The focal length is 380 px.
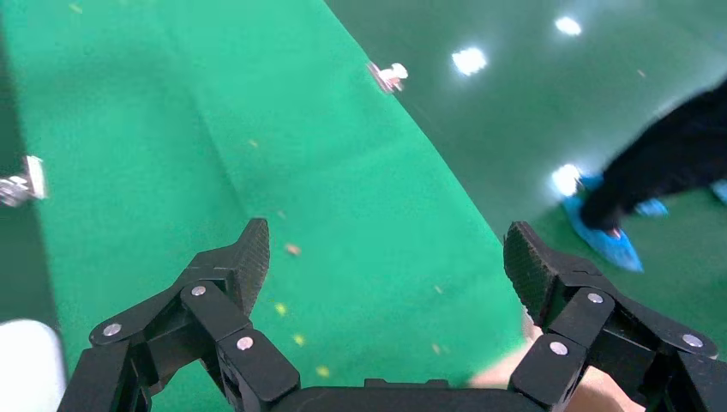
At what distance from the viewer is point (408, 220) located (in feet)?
1.87

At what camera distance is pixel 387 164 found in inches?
23.85

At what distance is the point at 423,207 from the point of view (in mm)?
579

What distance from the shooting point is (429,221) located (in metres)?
0.57
